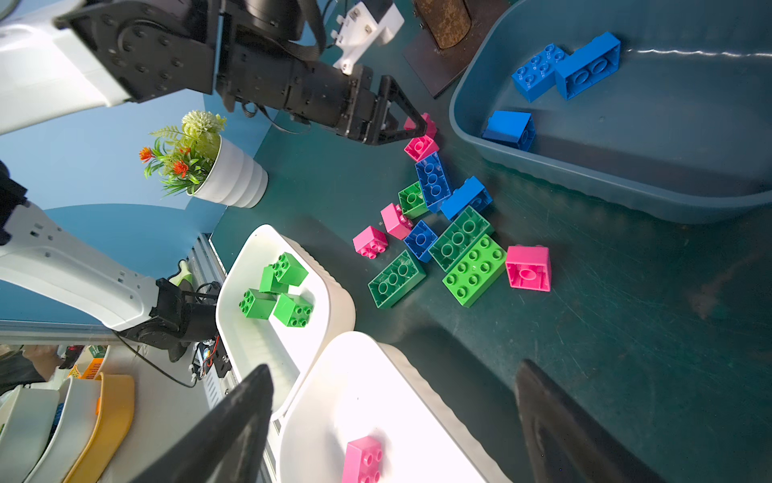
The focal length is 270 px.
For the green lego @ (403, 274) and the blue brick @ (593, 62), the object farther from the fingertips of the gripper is the blue brick.
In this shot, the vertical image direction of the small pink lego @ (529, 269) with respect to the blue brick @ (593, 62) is down.
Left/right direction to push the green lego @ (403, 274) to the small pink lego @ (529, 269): right.
